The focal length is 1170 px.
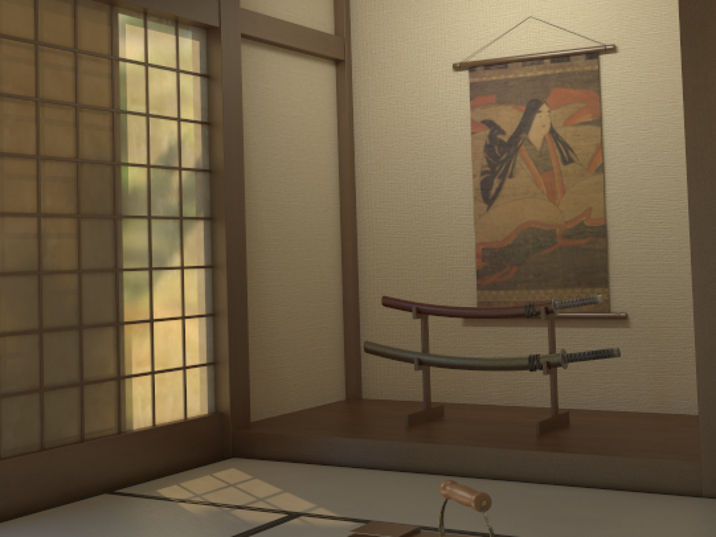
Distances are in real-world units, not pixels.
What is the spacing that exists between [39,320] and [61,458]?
597 mm

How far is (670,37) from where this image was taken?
6385 mm

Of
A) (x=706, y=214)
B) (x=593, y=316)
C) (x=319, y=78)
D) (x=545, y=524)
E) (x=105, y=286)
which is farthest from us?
(x=319, y=78)

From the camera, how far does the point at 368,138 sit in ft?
23.8

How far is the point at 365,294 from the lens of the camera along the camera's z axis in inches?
287

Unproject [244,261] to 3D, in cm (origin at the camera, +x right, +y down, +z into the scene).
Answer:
(-60, -4, 619)

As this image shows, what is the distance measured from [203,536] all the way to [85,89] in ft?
6.93

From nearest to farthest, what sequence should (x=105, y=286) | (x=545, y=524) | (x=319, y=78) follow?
(x=545, y=524), (x=105, y=286), (x=319, y=78)

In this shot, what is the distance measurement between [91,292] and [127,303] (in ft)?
0.85

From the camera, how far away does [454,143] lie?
698cm

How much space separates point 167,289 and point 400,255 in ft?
6.11

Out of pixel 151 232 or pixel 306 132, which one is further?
pixel 306 132

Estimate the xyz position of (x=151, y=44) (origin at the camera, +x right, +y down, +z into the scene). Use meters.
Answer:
(-1.01, -1.10, 5.66)

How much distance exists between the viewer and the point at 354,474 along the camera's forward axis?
18.1 feet

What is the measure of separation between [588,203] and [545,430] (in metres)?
1.42

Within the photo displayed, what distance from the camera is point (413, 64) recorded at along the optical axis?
279 inches

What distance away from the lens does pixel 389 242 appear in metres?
7.20

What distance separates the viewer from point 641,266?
256 inches

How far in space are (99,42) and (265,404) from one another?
7.36 ft

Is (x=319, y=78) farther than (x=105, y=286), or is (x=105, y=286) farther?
(x=319, y=78)

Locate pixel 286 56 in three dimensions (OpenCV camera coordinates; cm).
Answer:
(-41, -123, 675)

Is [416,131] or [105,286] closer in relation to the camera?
[105,286]

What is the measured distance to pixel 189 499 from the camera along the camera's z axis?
499 centimetres
